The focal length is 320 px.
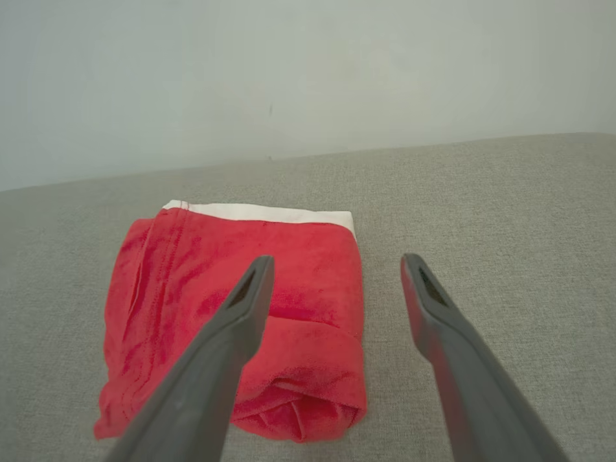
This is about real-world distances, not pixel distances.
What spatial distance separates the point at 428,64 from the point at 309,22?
0.18 metres

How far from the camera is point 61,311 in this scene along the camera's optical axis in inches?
11.17

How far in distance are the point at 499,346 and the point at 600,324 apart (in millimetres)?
71

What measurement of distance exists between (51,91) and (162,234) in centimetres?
52.9

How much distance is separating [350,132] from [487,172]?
0.28 meters

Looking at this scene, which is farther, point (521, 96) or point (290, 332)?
point (521, 96)

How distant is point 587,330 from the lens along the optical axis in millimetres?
177

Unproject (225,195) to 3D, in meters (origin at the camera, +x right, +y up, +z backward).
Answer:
(-0.090, 0.039, -0.368)

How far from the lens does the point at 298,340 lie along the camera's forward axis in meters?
0.17

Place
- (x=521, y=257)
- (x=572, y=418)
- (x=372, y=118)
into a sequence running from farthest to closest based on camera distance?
(x=372, y=118) → (x=521, y=257) → (x=572, y=418)

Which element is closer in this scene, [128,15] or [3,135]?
[128,15]

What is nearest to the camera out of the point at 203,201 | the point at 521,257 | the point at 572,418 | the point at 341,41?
the point at 572,418

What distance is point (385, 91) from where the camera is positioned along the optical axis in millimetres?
502

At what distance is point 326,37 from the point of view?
0.47 m

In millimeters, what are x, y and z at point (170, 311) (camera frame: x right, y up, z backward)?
(-84, -50, -201)

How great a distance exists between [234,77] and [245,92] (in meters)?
0.03

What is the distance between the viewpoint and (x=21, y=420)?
224 millimetres

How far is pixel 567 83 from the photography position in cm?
44.9

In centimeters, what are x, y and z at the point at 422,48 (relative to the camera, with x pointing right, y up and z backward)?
(16.6, 26.5, -45.6)

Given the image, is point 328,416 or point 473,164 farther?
point 473,164

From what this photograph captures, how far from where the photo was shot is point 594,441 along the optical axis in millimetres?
138

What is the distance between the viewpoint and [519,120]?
0.50 metres

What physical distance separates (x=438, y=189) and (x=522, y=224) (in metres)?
0.09
